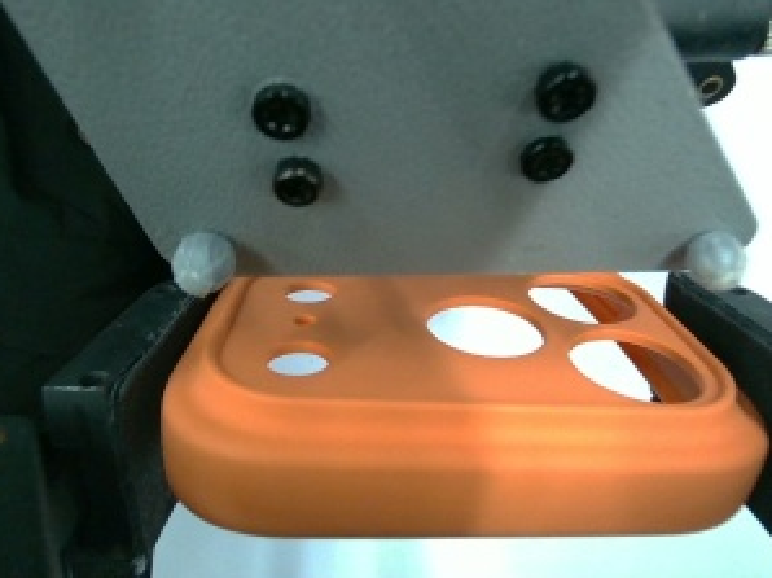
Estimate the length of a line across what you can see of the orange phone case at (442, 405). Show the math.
Actual size ~ 6.8 cm
Edge pixels: (164, 408), (746, 403)
Size in the image = sqrt((746 - 164)**2 + (408 - 403)**2) = 582 px
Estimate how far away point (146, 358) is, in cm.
6.6
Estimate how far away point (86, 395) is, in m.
0.058
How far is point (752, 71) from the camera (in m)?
0.247
